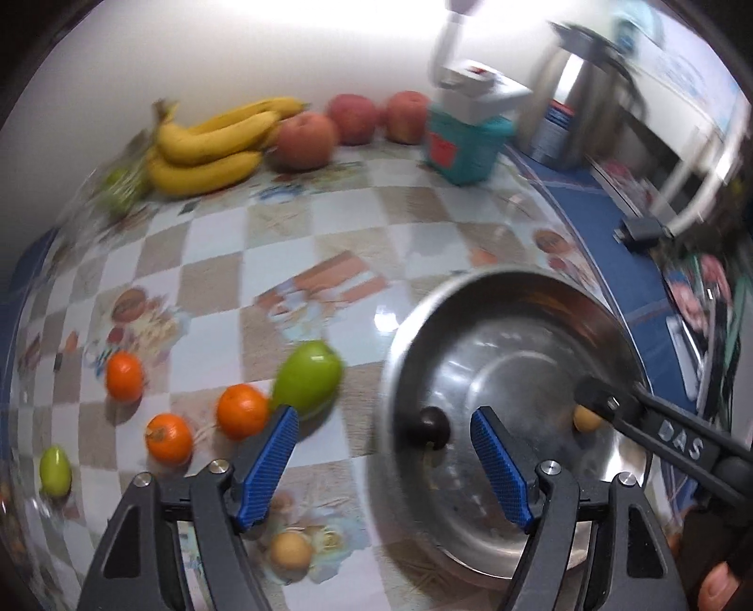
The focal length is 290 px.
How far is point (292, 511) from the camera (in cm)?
15.3
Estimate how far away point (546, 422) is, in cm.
18.9
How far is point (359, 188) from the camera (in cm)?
27.9
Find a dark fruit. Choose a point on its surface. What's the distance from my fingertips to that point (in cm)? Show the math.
Where the fingertips would meet: pixel (380, 406), depth: about 13.1 cm
Dark fruit: pixel (431, 426), depth: about 16.3 cm
Ahead = object depth - fingertip depth = 16.3 - 13.1 = 3.2 cm
Right of the fingertips: about 3.0 cm
Down from the fingertips: about 2.1 cm
Total distance = sqrt(ahead^2 + right^2 + down^2) = sqrt(3.2^2 + 3.0^2 + 2.1^2) = 4.9 cm
